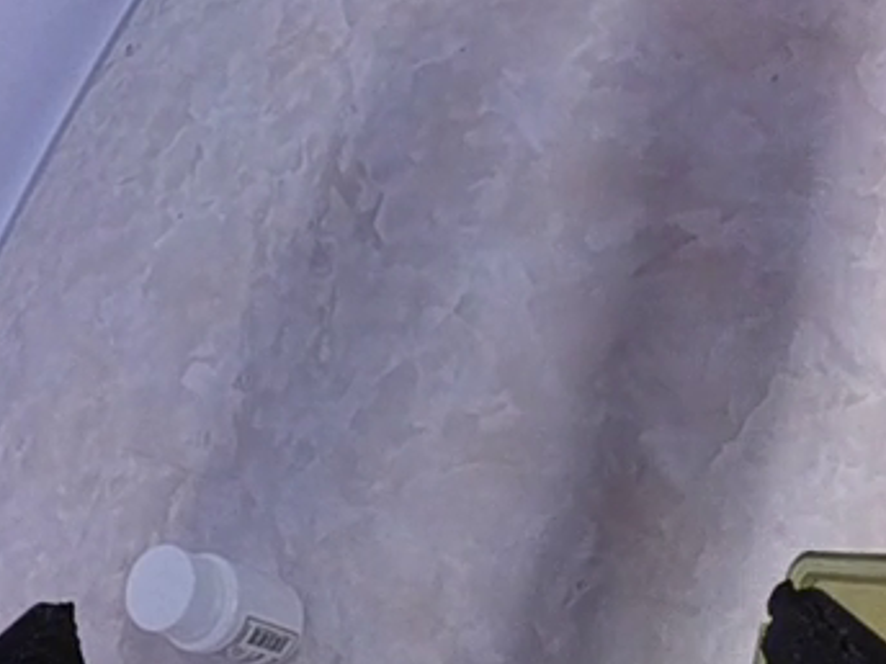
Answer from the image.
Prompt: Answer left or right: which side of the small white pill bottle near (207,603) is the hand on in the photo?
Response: Right

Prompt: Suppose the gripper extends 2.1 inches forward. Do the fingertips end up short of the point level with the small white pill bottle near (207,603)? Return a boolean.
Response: True

